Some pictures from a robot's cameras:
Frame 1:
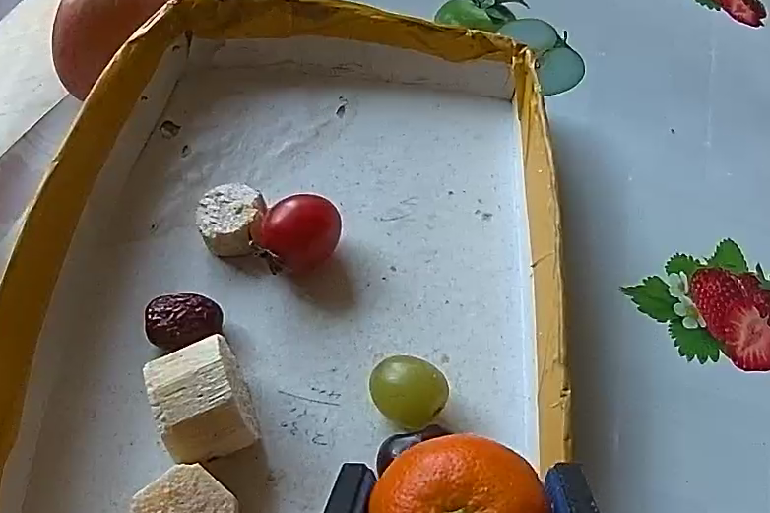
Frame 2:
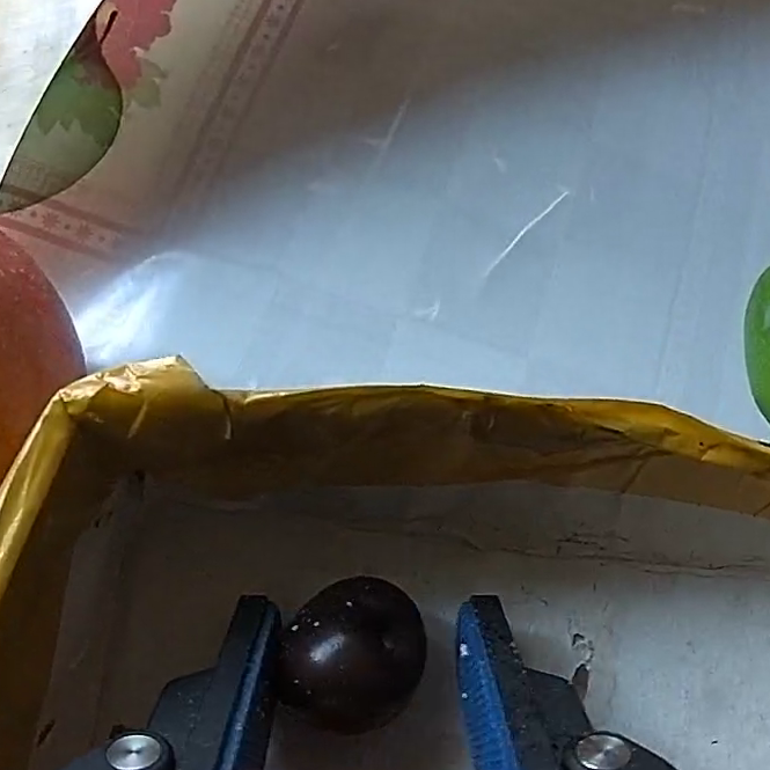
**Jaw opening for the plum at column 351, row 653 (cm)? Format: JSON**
{"value_cm": 2.3}

